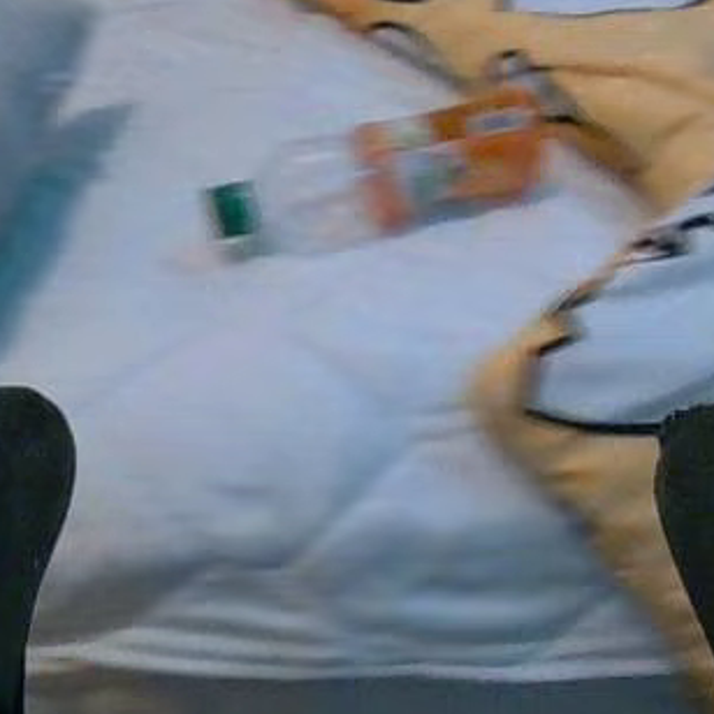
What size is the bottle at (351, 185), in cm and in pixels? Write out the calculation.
Physical size ≈ 17.3 cm
Edge pixels: (211, 223), (542, 135)
Apparent size = √((542 - 211)² + (223 - 135)²) = 342 px
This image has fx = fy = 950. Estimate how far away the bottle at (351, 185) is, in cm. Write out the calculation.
Depth = focal length · physical size / apparent size = 950 · 17.3 / 342 = 48.1 cm
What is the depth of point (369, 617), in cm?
40.2
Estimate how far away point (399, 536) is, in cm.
39.9
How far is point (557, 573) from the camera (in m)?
0.398
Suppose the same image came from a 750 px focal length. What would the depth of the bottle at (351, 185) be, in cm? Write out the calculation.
Depth = focal length · physical size / apparent size = 750 · 17.3 / 342 = 37.9 cm
